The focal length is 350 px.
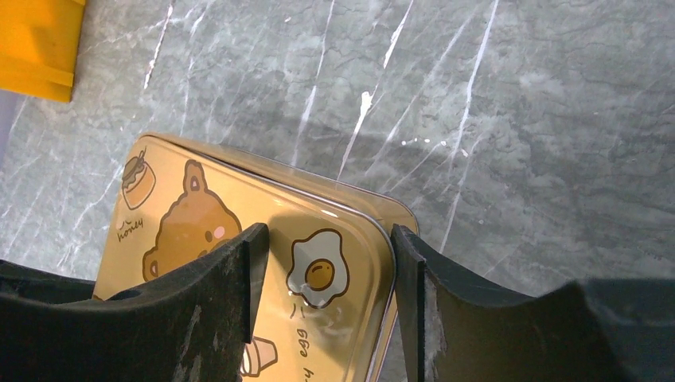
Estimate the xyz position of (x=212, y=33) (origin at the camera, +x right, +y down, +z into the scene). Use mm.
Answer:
(-105, -125, 275)

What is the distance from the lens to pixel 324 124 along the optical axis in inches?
8.65

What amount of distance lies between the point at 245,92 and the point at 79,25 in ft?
0.903

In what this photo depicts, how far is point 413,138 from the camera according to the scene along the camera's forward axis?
0.191m

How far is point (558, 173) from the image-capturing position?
15.7cm

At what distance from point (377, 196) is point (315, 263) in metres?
0.064

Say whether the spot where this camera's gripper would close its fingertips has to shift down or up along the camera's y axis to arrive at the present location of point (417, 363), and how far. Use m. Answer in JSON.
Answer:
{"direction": "down", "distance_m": 0.030}

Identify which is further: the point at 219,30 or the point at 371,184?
the point at 219,30

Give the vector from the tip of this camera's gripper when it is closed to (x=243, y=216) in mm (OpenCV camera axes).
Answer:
(-41, -6, 12)

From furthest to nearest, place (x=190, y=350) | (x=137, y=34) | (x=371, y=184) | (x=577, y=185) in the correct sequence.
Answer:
(x=137, y=34) > (x=371, y=184) > (x=577, y=185) > (x=190, y=350)

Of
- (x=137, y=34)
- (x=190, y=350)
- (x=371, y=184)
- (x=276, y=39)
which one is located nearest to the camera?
(x=190, y=350)

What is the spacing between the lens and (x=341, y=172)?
8.35 inches

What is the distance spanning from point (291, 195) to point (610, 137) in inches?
5.49

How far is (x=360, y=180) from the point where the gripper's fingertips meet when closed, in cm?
6.3

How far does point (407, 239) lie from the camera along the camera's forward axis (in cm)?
12.0

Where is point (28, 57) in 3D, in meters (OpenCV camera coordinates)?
(-0.319, -0.133, 0.346)

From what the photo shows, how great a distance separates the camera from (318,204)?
141 millimetres

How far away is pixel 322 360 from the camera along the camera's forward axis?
0.454ft

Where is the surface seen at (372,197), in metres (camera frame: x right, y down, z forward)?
(0.015, 0.004, 0.184)

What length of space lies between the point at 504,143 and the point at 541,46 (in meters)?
0.048

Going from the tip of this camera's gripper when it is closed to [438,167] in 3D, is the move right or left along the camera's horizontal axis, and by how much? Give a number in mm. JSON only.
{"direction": "right", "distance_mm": 56}

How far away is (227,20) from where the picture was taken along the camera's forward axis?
0.268 meters

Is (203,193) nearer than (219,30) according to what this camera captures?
Yes

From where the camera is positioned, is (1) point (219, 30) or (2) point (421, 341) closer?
(2) point (421, 341)

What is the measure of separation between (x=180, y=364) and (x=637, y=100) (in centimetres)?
18.8

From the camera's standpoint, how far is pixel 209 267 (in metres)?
0.093

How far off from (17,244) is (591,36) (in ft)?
2.050
